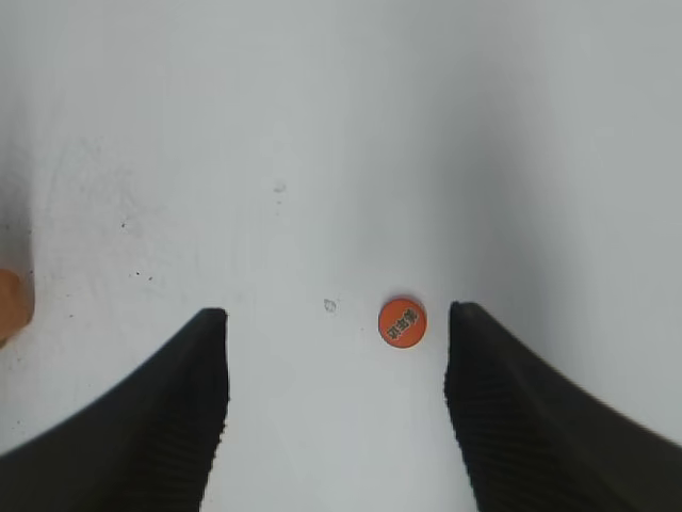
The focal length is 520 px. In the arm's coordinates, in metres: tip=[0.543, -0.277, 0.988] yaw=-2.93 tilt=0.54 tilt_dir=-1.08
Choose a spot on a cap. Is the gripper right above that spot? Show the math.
Cap: pixel (402, 323)
Where the gripper would land: (384, 307)
Offset right in the picture ≈ 0.010 m
Offset up in the picture ≈ -0.009 m
Picture right, in the arm's axes = (cos(yaw), sin(yaw)) = (cos(-2.93), sin(-2.93)) = (-0.978, -0.210)
Picture up, in the arm's axes = (-sin(yaw), cos(yaw)) = (0.210, -0.978)
Move = offset right * picture right + offset up * picture up = 0.010 * (-0.978, -0.210) + (-0.009) * (0.210, -0.978) = (-0.012, 0.007) m
Target = tip + move = (0.543, -0.277) + (-0.012, 0.007) = (0.531, -0.270) m
Length of the move = sqrt((-0.012)^2 + 0.007^2) = 0.014 m
Lined up (within 0.02 m)? 0.014 < 0.02, so yes
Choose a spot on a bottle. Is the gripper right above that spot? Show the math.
Bottle: pixel (10, 305)
Where the gripper would land: (384, 307)
Offset right in the picture ≈ -0.246 m
Offset up in the picture ≈ 0.001 m
Picture right, in the arm's axes = (cos(yaw), sin(yaw)) = (cos(-2.93), sin(-2.93)) = (-0.978, -0.210)
Picture up, in the arm's axes = (-sin(yaw), cos(yaw)) = (0.210, -0.978)
Move = offset right * picture right + offset up * picture up = -0.246 * (-0.978, -0.210) + 0.001 * (0.210, -0.978) = (0.241, 0.051) m
Target = tip + move = (0.543, -0.277) + (0.241, 0.051) = (0.784, -0.226) m
Length of the move = sqrt(0.241^2 + 0.051^2) = 0.246 m
Lined up (within 0.02 m)? 0.246 >= 0.02, so no
